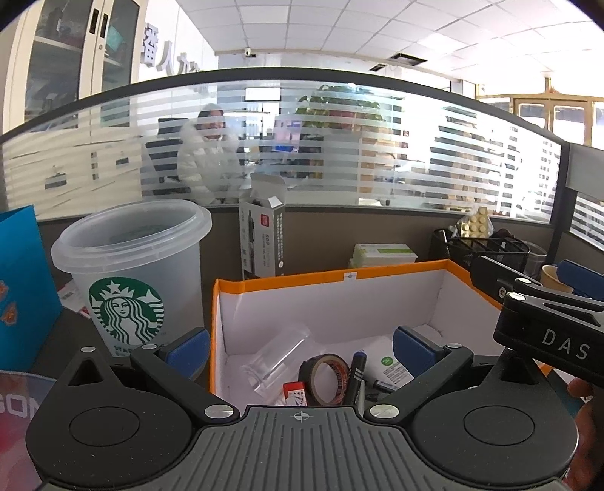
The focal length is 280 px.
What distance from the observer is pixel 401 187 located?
441mm

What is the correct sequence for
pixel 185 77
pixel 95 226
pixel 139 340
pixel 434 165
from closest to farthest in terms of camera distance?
1. pixel 139 340
2. pixel 95 226
3. pixel 185 77
4. pixel 434 165

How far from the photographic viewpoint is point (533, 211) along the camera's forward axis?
1.559 feet

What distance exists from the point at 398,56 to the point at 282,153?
15.923 ft

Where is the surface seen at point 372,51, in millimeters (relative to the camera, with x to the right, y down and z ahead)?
(1115, -3399, 3541)

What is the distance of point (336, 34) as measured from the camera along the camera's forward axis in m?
3.004

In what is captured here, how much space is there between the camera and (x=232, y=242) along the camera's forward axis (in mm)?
446

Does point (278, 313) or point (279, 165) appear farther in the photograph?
point (279, 165)

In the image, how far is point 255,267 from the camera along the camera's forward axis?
0.424m

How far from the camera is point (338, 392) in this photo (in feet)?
0.806

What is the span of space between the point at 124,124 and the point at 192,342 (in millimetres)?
434

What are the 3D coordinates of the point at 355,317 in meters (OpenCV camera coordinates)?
(0.062, 0.067, 0.326)

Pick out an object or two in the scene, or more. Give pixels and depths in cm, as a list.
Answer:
- tape roll [325, 378]: 24.8 cm
- box [339, 276]: 29.8 cm

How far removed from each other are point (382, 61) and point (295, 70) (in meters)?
5.004

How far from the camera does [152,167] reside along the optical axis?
39.4 cm

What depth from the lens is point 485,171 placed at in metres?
0.435

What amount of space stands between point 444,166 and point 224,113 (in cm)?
37.5

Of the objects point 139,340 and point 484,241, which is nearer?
point 139,340
